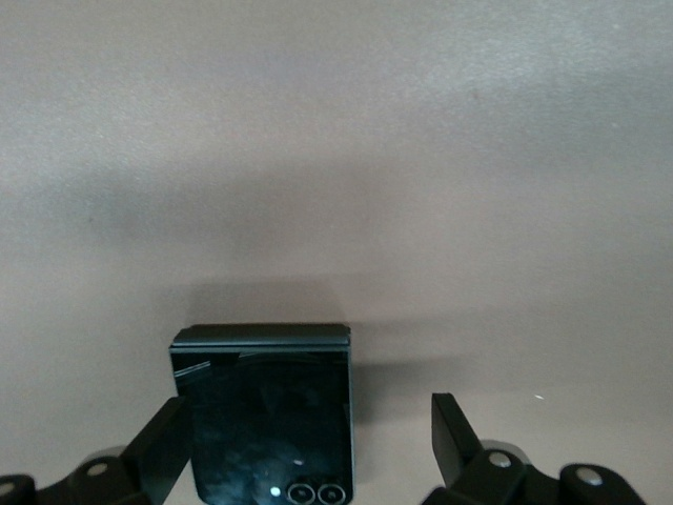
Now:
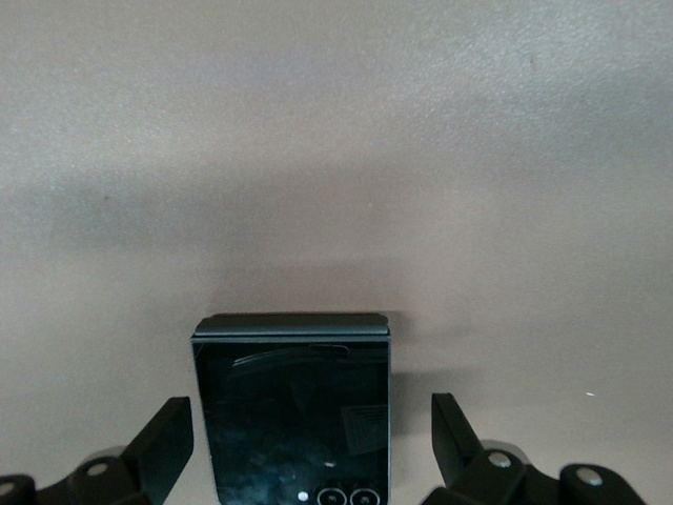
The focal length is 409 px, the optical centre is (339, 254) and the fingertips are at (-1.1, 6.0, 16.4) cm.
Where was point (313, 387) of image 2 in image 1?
[281, 392]
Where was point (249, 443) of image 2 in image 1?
[225, 443]
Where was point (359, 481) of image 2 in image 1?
[326, 477]
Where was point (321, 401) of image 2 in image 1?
[289, 404]
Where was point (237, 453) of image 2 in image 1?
[213, 453]
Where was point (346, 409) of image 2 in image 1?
[312, 412]
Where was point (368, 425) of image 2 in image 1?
[332, 426]
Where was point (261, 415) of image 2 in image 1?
[234, 417]
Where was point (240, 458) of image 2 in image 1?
[216, 457]
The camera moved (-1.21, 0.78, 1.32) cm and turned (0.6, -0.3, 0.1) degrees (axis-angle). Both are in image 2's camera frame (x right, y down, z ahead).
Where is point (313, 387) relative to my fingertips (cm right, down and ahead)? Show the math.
Match in image 1: (281, 392)
Lens distortion: small
Without the rotation = (281, 392) rotated by (-0.6, 0.3, -0.1) degrees = (283, 397)
Shift in x = 283 − 313 = -30 px
Pixels from centre = 283 − 339 = -56 px
Depth = (focal length × move right − pixels from centre × move ahead) / shift = (409 × (-1.21) − (-56) × 1.32) / (-30) = (-494.89 − (-73.92)) / (-30) = -420.97 / (-30) = 14.0 cm
Right of the camera = (x − centre x) × depth / focal length = (313 − 339) × 14.0 / 409 = -0.9 cm
Down from the camera = (y − centre y) × depth / focal length = (387 − 254) × 14.0 / 409 = 4.6 cm
Offset = (right, down, depth) − fingertips = (-0.9, 4.6, 14.0) − (-1.1, 6.0, 16.4) = (0.2, -1.4, -2.4) cm
Between the fingers? maybe
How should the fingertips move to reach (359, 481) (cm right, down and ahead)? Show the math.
Match in image 1: (326, 477)
Lens distortion: small
Without the rotation = (326, 477) rotated by (-0.6, 0.3, -0.1) degrees = (328, 483)
Shift in x = 328 − 359 = -31 px
Pixels from centre = 328 − 339 = -11 px
Depth = (focal length × move right − pixels from centre × move ahead) / shift = (409 × (-1.21) − (-11) × 1.32) / (-31) = (-494.89 − (-14.52)) / (-31) = -480.37 / (-31) = 15.5 cm
Right of the camera = (x − centre x) × depth / focal length = (359 − 339) × 15.5 / 409 = 0.8 cm
Down from the camera = (y − centre y) × depth / focal length = (481 − 254) × 15.5 / 409 = 8.6 cm
Offset = (right, down, depth) − fingertips = (0.8, 8.6, 15.5) − (-1.1, 6.0, 16.4) = (1.9, 2.6, -0.9) cm
Between the fingers? no
